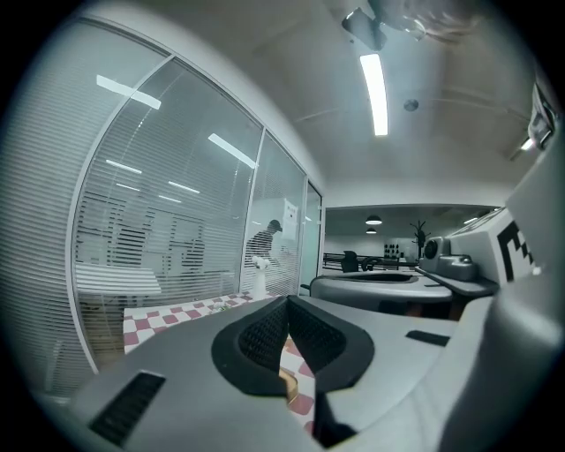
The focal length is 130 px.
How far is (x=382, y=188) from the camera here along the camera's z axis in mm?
2315

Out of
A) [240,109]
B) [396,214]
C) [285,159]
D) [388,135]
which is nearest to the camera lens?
[240,109]

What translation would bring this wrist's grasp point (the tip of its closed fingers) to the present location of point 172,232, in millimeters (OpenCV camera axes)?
(-627, -25, 504)

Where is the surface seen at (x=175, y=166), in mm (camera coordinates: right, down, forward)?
(-628, -353, 604)

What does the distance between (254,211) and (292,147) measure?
1.193 meters

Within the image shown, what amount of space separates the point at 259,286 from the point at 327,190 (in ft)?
8.823

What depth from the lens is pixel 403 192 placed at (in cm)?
208.9

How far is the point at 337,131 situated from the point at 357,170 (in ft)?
3.317

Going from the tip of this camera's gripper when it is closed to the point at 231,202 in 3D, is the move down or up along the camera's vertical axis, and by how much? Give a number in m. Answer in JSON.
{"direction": "up", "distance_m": 0.241}

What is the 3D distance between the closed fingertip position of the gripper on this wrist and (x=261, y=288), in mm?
874

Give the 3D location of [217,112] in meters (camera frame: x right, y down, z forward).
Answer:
(-0.516, -0.894, 0.780)

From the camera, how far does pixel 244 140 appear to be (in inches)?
40.34

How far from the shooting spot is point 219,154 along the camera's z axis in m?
0.842

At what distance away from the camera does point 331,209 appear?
292.2 cm

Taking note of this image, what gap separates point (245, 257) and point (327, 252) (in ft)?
15.693

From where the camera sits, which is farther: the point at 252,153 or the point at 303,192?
the point at 303,192

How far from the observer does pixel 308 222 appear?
223.2 centimetres

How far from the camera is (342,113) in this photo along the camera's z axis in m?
1.642

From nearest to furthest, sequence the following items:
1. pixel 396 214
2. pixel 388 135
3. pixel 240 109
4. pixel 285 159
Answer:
1. pixel 240 109
2. pixel 285 159
3. pixel 388 135
4. pixel 396 214

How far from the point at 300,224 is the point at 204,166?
143.8 cm

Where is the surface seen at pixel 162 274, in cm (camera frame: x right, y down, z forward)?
(-65.6, 25.3, 55.2)

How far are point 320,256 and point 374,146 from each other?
2535mm

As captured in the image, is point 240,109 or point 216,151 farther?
point 240,109

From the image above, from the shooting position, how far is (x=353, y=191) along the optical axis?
8.618 ft

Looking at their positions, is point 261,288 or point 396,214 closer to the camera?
point 261,288

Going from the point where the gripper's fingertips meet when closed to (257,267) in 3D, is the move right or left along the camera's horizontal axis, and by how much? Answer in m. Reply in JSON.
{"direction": "left", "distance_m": 0.193}

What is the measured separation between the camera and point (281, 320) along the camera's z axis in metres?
0.087
